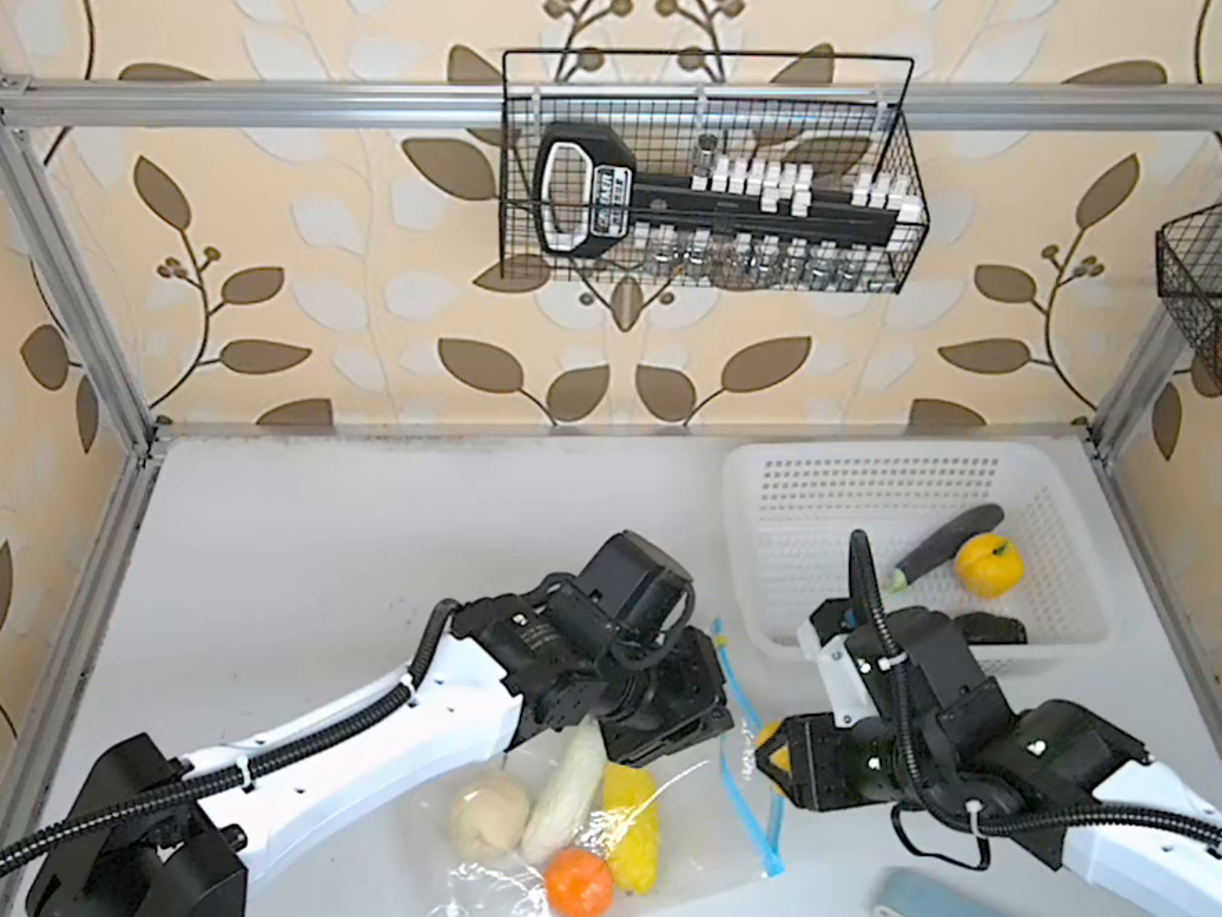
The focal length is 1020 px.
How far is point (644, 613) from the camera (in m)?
0.645
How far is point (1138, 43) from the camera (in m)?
0.910
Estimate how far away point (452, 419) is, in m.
1.260
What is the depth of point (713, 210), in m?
0.852
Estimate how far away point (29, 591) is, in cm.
103.9
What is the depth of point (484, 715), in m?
0.550
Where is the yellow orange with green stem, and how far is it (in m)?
(990, 566), 1.028 m
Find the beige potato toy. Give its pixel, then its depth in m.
(492, 819), 0.871 m
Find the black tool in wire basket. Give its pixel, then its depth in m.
(595, 194), 0.855 m
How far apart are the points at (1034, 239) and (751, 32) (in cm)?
38.7
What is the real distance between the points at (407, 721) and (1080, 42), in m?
0.853
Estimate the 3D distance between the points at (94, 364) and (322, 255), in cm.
31.3
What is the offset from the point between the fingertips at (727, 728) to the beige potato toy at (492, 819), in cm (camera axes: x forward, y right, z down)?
7.3, -18.9, 9.2
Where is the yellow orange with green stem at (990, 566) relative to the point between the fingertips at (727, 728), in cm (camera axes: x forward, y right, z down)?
23.0, 30.3, -12.0
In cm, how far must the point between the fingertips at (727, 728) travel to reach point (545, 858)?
20.6
